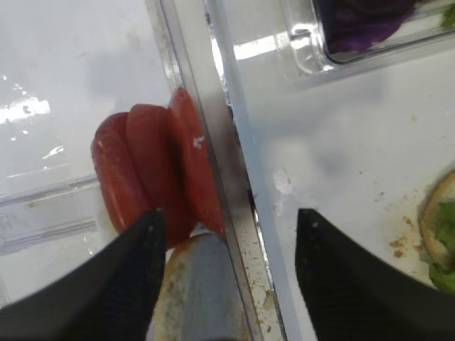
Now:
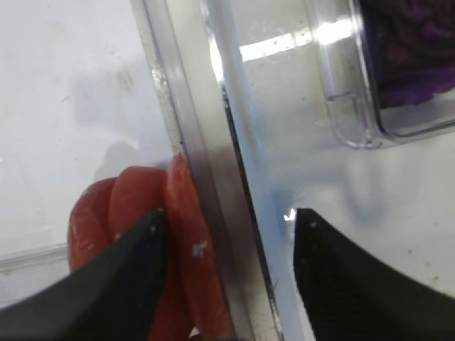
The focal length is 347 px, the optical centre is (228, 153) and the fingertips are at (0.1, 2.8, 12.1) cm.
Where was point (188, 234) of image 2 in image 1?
[191, 132]
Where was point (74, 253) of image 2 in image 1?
[100, 158]
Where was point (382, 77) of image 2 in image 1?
[333, 30]
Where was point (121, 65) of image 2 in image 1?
[130, 26]
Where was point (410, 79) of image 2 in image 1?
[354, 30]
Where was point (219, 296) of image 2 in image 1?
[214, 191]
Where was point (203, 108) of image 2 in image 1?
[197, 62]
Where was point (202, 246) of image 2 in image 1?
[200, 139]
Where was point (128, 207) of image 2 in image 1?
[141, 128]
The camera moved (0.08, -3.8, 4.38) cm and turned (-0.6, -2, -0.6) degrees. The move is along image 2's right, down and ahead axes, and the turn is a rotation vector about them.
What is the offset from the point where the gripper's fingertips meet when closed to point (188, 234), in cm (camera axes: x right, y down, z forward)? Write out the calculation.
Match in image 1: (191, 132)
Lens distortion: small
With the camera's turn undone = (191, 132) rotated by (0.6, 2, 0.6) degrees = (203, 128)
Shift in y = 128 - 234 = -106 px
Pixels from centre = 128 - 153 = -25 px
Depth = (focal length · move down - pixels from centre · move ahead) / shift = (347 · (-3.8) - (-25) · 4.38) / (-106) = (-1318.6 - (-109.5)) / (-106) = -1209.1 / (-106) = 11.4 cm
Right of the camera = (x - centre x) · depth / focal length = (188 - 228) · 11.4 / 347 = -1.3 cm
Down from the camera = (y - centre y) · depth / focal length = (234 - 153) · 11.4 / 347 = 2.7 cm
Offset = (right, down, depth) - fingertips = (-1.3, 2.7, 11.4) - (0.1, 2.8, 12.1) = (-1.4, -0.1, -0.7) cm
Between the fingers? yes
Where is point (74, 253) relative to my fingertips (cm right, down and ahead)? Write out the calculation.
Match in image 1: (100, 158)
Lens distortion: small
With the camera's turn undone = (100, 158) rotated by (0.6, 2, 0.6) degrees = (114, 153)
Shift in y = 153 - 253 = -100 px
Pixels from centre = 153 - 153 = 0 px
Depth = (focal length · move down - pixels from centre · move ahead) / shift = (347 · (-3.8) - 0 · 4.38) / (-100) = (-1318.6 - 0) / (-100) = -1318.6 / (-100) = 13.2 cm
Right of the camera = (x - centre x) · depth / focal length = (74 - 228) · 13.2 / 347 = -5.9 cm
Down from the camera = (y - centre y) · depth / focal length = (253 - 153) · 13.2 / 347 = 3.8 cm
Offset = (right, down, depth) - fingertips = (-5.9, 3.8, 13.2) - (0.1, 2.8, 12.1) = (-6.0, 1.0, 1.1) cm
Between the fingers? no
